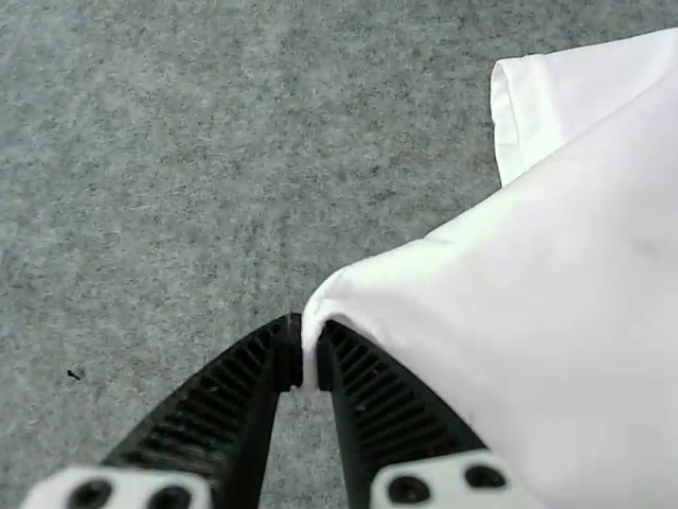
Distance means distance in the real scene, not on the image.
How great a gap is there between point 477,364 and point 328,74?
15.2 cm

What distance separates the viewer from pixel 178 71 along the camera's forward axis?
0.259m

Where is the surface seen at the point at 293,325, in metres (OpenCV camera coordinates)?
(-0.009, 0.021, 0.133)

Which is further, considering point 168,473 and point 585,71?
point 585,71

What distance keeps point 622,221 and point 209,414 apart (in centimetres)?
14.4

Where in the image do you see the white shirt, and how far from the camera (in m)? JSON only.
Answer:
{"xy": [531, 317], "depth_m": 0.156}

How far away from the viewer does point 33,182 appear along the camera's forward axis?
266 millimetres

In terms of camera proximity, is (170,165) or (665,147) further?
(170,165)

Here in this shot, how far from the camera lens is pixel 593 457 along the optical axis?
0.477 ft

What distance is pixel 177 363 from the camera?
0.707ft

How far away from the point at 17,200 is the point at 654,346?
0.300 metres

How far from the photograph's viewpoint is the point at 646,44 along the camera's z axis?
19.2 cm

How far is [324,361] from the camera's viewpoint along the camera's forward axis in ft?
0.408

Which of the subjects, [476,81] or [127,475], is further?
[476,81]

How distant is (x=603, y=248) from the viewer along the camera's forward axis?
0.159 metres

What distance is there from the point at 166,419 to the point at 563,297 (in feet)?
0.415

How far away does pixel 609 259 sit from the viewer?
158mm

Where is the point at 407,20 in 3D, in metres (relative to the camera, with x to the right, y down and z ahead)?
(0.039, -0.109, 0.231)
